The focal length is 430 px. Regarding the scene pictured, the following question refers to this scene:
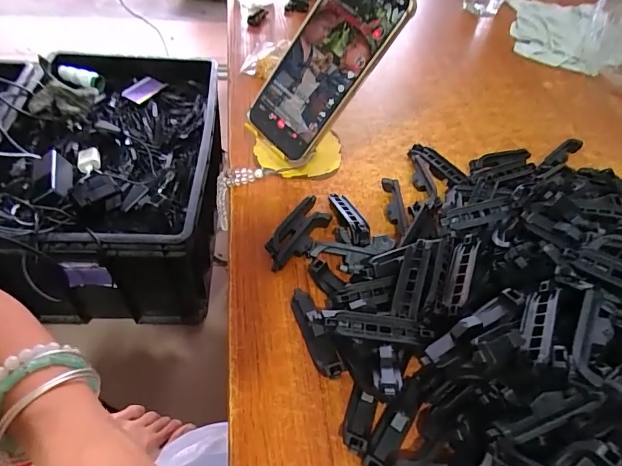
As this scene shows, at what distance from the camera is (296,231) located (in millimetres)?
370

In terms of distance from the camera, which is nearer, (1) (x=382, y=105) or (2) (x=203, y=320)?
(1) (x=382, y=105)

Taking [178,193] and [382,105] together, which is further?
[178,193]

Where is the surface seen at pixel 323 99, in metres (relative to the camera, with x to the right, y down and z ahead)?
(0.011, -0.118, 0.379)

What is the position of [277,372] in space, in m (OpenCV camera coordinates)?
(-0.024, 0.099, 0.302)

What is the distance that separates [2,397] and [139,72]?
39.97 inches

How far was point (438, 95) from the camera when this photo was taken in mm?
558

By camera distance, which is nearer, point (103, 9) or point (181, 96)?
point (181, 96)

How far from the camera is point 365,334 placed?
0.286 meters

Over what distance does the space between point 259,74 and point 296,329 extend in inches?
13.51

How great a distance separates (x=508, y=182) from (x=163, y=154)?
72.3 cm

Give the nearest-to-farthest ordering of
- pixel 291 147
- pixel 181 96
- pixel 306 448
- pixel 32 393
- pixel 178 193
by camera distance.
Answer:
pixel 32 393 → pixel 306 448 → pixel 291 147 → pixel 178 193 → pixel 181 96

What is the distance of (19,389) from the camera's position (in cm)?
22.6

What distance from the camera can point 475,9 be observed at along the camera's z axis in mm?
749

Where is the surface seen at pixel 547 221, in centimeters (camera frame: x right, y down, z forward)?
(19.0, -1.0, 34.8)

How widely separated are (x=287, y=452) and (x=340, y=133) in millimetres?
334

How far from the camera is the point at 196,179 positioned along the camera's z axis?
79.8 centimetres

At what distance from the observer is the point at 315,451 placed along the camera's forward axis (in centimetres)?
27.2

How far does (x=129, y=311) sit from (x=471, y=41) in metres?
0.838

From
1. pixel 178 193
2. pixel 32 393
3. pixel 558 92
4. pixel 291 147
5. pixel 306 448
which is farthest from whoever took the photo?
pixel 178 193

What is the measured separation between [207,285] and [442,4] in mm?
749

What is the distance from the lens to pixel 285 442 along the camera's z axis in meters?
0.274

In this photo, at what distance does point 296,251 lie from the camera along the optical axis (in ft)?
1.188
